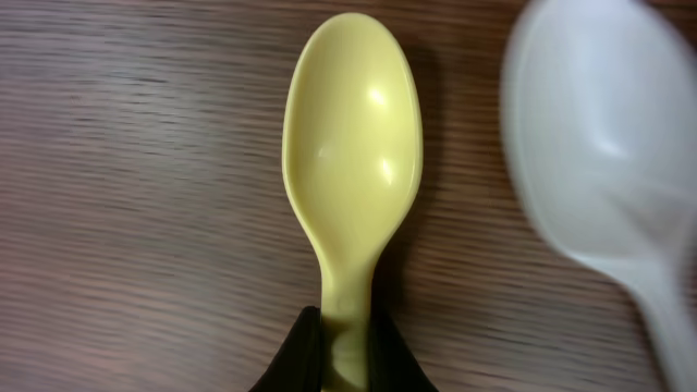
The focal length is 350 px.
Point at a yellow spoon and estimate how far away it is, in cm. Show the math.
Location: (352, 126)
Opposite edges: (291, 201), (412, 201)
Span in the image = 412 - 291 = 121 px
Real span: about 2.9 cm
Depth = focal length * real span / span in the image = 350 * 2.9 / 121 = 8.4 cm
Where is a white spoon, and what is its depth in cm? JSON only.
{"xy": [601, 87], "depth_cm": 7.7}
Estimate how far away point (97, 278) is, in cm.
11.3
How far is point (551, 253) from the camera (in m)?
0.088
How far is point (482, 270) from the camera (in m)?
0.091
